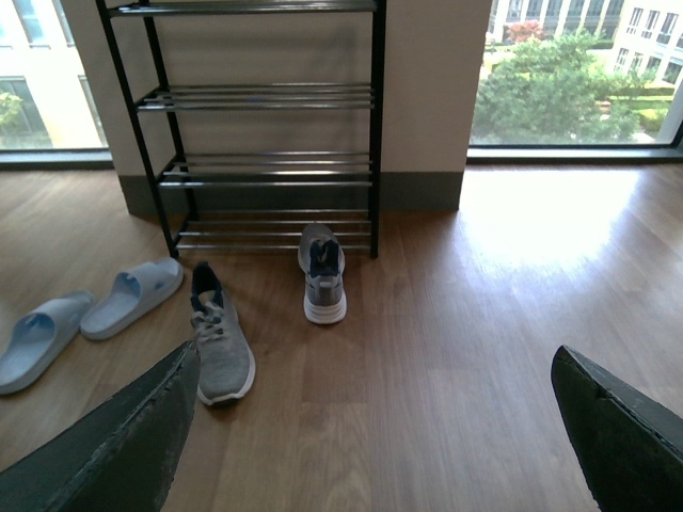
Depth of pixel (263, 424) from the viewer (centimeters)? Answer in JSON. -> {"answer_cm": 69.1}
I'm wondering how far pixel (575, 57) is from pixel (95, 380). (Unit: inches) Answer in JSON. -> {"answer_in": 67.7}
